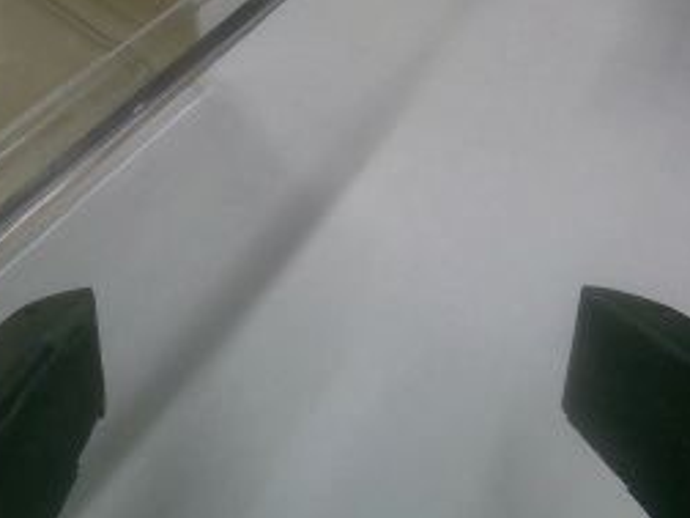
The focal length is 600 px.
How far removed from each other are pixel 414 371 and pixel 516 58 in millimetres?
144

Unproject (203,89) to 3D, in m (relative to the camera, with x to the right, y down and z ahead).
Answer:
(-0.047, -0.057, 0.197)

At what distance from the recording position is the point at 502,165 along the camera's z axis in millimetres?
217

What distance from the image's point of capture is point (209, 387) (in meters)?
0.149

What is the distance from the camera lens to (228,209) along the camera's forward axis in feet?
0.580

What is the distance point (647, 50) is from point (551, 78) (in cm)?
5.8

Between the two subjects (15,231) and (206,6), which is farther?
(206,6)

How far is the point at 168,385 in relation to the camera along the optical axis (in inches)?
5.77

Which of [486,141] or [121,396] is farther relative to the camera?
[486,141]

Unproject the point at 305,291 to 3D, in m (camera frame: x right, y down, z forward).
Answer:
(-0.012, 0.010, 0.171)

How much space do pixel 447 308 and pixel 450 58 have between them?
0.108m

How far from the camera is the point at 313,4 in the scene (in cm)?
23.2

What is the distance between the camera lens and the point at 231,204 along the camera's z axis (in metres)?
0.178

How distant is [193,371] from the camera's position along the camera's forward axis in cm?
15.0

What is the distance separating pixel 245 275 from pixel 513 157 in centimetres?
11.0

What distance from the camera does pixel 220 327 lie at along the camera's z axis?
0.158 m

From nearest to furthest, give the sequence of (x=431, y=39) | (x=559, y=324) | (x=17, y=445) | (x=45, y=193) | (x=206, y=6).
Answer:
(x=17, y=445) → (x=45, y=193) → (x=559, y=324) → (x=206, y=6) → (x=431, y=39)

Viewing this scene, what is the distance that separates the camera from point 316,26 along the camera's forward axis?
8.92 inches

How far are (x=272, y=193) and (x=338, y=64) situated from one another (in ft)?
0.212

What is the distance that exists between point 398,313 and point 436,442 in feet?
0.123

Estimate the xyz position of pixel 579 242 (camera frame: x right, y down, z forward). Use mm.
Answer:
(77, -5, 209)

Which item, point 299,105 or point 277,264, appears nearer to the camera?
point 277,264

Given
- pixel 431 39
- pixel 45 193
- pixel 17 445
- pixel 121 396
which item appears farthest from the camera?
pixel 431 39
